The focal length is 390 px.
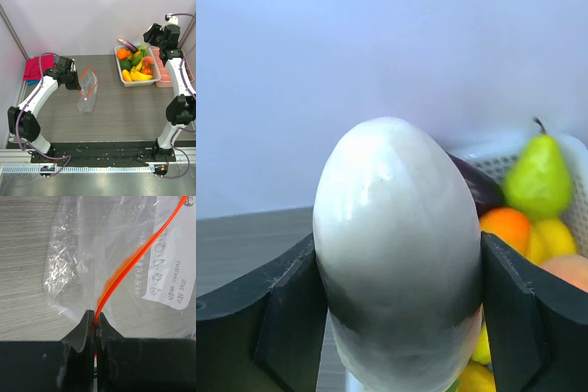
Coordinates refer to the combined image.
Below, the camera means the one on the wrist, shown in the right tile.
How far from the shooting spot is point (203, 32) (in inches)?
13.48

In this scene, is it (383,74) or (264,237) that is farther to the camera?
(264,237)

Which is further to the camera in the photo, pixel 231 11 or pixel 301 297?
pixel 231 11

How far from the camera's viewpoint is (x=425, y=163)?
0.11m

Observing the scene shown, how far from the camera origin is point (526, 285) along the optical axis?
0.299ft

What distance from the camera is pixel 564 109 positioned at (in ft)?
1.26

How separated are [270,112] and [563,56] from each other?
0.989 feet

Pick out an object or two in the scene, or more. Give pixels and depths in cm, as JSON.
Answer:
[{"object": "green pear", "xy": [538, 178], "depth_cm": 38.9}]

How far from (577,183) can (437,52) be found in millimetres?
198

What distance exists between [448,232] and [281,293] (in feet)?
0.15

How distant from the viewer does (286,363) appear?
3.57 inches

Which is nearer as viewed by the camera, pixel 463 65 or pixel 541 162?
pixel 463 65

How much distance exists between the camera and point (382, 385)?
5.09 inches

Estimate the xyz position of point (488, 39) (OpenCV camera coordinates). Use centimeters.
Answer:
(8.1, -13.1, 31.9)

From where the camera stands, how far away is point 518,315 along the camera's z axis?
0.09 metres

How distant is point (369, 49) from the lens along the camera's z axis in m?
0.34

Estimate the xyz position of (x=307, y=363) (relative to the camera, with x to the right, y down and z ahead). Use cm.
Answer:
(-2.3, 4.7, 10.8)

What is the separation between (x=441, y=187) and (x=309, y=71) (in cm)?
30.2
